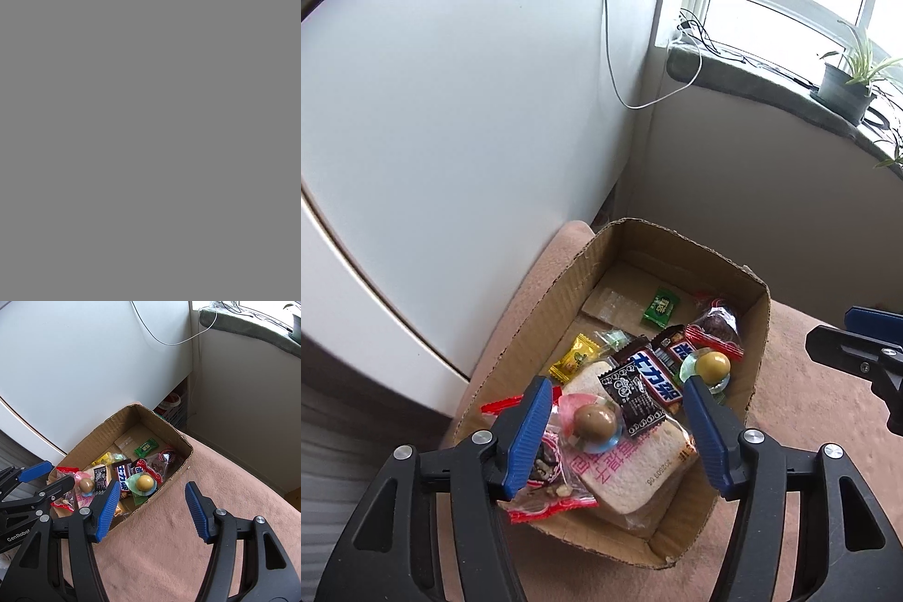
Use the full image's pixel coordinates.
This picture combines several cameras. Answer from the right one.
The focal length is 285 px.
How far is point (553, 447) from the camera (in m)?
0.152
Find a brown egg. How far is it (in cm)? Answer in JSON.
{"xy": [595, 421], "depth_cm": 17.4}
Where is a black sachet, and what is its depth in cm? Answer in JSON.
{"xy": [632, 407], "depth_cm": 18.5}
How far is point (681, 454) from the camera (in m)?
0.176
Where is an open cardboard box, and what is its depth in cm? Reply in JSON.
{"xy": [758, 333], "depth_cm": 23.1}
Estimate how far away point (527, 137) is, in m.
0.205
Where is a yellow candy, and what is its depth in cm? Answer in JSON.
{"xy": [575, 359], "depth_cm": 23.8}
